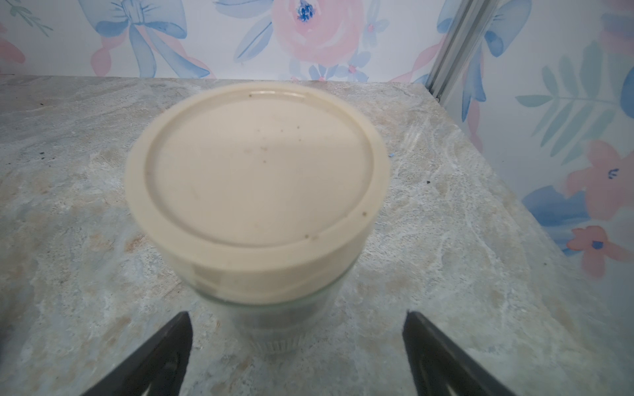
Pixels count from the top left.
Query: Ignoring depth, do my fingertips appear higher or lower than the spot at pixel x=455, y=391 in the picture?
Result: Higher.
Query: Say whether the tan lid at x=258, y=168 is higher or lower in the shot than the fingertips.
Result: Higher.
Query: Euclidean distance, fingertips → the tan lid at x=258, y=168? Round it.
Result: Approximately 3 inches.
